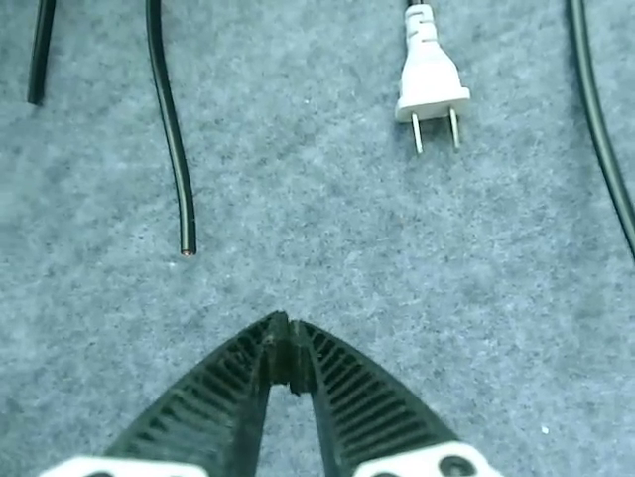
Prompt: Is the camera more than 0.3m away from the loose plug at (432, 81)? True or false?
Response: False.

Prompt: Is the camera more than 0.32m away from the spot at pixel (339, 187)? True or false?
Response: False.

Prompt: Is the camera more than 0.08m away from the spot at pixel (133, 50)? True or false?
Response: True.

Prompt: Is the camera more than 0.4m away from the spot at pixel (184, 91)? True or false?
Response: False.

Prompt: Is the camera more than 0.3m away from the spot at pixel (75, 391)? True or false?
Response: False.

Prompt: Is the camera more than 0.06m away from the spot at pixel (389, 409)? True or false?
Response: True.

